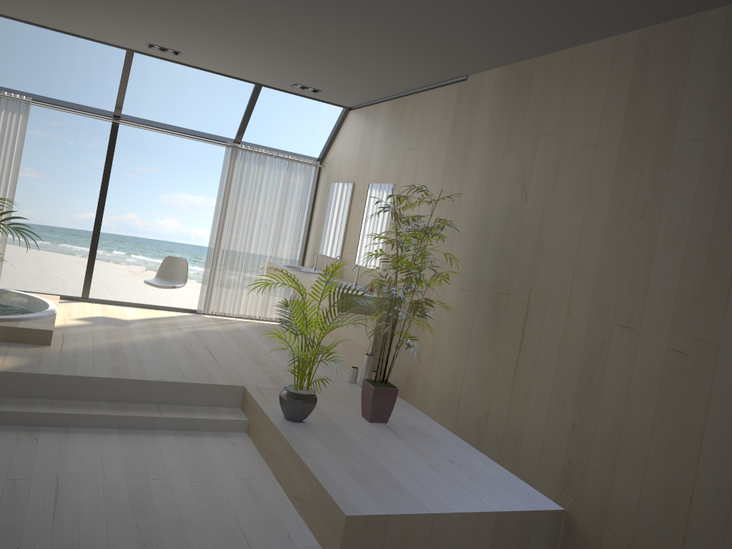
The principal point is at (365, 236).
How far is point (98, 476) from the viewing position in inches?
138

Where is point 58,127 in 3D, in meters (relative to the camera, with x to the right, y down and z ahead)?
(-7.75, -2.75, 15.98)

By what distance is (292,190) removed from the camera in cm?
791

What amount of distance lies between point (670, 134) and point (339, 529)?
260 centimetres

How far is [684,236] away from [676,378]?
2.29 feet

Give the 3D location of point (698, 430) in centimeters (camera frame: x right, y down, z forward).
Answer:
(153, 89, 291)

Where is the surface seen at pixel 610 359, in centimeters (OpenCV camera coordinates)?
(133, 67, 343)

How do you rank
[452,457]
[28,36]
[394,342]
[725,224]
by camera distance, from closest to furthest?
[725,224], [452,457], [394,342], [28,36]

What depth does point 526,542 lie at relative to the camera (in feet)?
11.3

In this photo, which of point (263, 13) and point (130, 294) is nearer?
point (263, 13)

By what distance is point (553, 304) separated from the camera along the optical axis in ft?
12.8

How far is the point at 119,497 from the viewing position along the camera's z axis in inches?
131

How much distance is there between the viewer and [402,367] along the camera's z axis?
544 centimetres

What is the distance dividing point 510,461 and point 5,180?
227 inches

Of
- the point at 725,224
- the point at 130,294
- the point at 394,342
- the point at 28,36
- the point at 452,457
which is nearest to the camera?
the point at 725,224

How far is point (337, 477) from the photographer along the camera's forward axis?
3427mm

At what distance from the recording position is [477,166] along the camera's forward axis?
16.0 ft

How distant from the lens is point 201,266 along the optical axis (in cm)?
1752

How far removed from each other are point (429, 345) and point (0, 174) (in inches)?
191

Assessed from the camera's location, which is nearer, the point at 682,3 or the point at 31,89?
the point at 682,3

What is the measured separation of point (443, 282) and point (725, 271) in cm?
240

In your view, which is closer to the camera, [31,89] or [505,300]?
[505,300]

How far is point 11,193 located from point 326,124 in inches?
470
